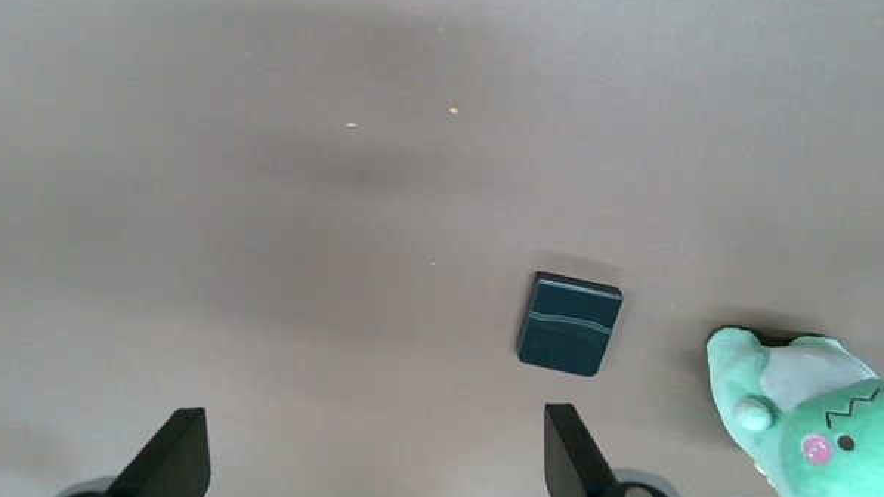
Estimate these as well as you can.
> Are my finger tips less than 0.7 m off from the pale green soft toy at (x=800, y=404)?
Yes
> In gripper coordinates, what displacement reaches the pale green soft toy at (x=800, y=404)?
Right: 0.266 m; down: 0.093 m; forward: 0.196 m
